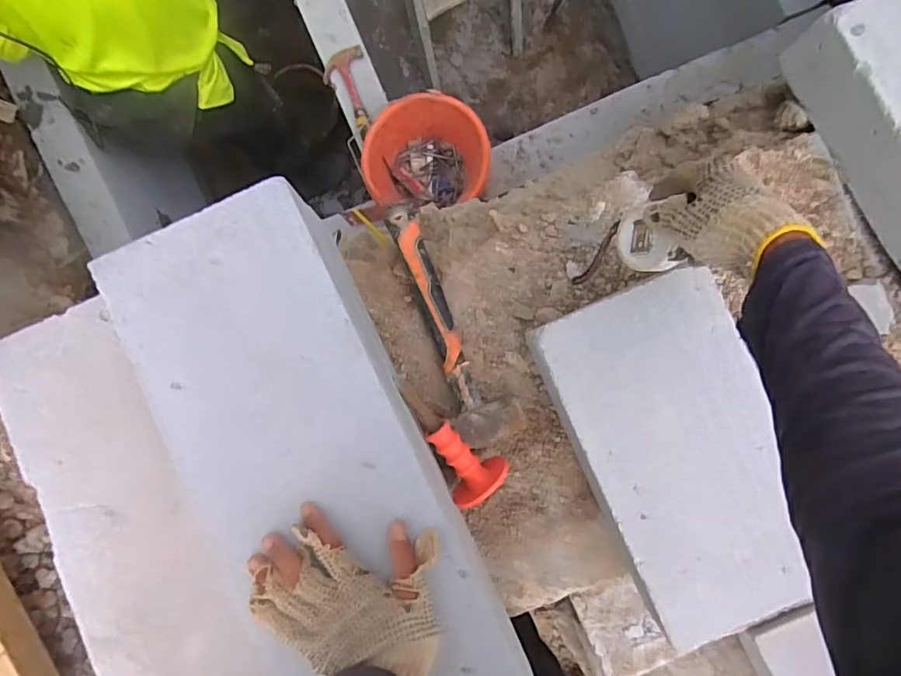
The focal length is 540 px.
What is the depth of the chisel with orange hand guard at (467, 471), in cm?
64.2
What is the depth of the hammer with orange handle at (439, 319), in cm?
66.7
